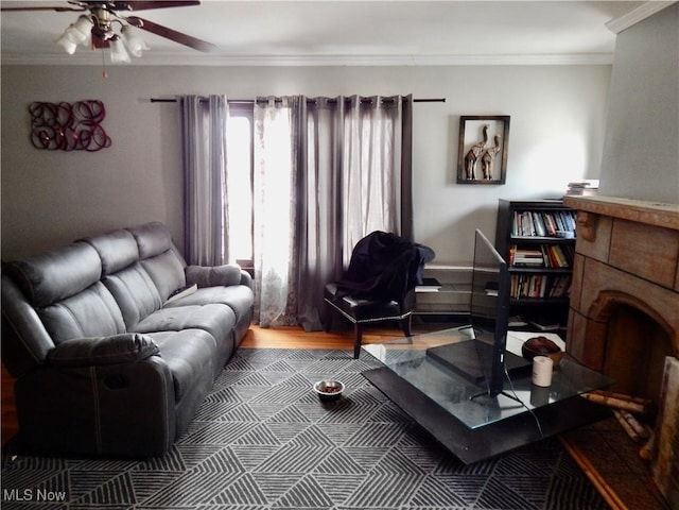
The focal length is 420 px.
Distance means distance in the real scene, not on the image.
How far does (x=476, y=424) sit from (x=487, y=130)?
286 cm

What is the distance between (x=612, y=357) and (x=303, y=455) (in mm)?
2031

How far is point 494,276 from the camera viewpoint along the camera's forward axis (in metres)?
1.87

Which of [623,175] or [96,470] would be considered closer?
[96,470]

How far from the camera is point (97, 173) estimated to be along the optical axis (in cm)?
404

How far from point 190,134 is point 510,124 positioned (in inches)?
116

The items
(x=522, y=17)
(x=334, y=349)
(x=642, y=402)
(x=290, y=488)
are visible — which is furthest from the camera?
(x=334, y=349)

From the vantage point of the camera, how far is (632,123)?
2.52 metres

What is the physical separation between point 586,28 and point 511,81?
850 mm

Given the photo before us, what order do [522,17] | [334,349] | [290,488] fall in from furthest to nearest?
[334,349] > [522,17] > [290,488]

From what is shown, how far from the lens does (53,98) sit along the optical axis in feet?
12.9

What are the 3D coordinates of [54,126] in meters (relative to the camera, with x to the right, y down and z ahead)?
(-2.69, -1.21, 3.96)

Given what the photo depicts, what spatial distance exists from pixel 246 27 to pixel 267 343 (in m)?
2.50

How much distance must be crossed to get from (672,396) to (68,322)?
9.81ft

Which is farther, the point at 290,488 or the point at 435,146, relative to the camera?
the point at 435,146

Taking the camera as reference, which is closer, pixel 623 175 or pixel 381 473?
pixel 381 473

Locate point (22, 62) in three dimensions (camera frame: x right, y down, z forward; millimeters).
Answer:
(-2918, -1774, 3869)

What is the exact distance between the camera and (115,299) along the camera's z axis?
2.80 metres

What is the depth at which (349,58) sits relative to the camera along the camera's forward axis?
3.81 metres

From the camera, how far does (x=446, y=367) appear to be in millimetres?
2461

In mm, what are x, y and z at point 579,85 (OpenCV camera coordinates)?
(2192, -1543, 3830)

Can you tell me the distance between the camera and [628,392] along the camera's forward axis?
2.67 metres

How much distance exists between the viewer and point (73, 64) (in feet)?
12.8
